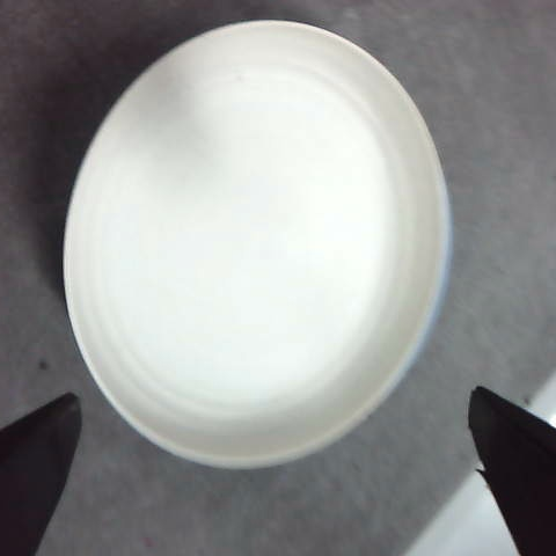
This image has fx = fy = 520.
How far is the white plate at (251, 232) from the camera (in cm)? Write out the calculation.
Real span ~ 21.5 cm
Edge pixels: (173, 453), (339, 37)
Span in the image = sqrt((339 - 173)**2 + (453 - 37)**2) = 448 px
Distance = focal length * real span / span in the image = 520 * 21.5 / 448 = 25.0 cm
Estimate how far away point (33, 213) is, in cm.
22.7
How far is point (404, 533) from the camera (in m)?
0.35
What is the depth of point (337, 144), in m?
0.28
